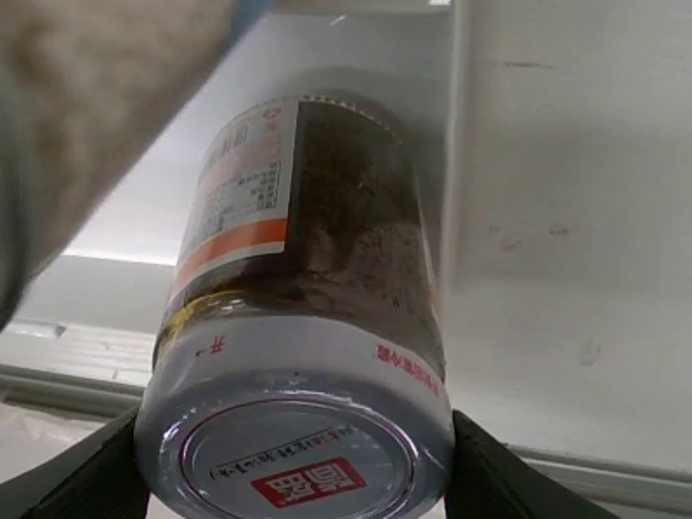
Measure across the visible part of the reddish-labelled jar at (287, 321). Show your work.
Actual size ~ 5.5 cm
Opposite edges: (162, 321), (437, 321)
Size in the image = 437 - 162 = 275 px
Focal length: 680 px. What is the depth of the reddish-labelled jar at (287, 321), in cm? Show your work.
Depth = focal length * actual size / size in the image = 680 * 5.5 / 275 = 13.6 cm
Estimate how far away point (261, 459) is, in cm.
12.5
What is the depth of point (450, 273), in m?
0.22
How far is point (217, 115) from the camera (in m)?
0.20
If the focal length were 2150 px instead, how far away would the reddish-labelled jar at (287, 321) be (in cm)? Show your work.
Depth = focal length * actual size / size in the image = 2150 * 5.5 / 275 = 43.0 cm
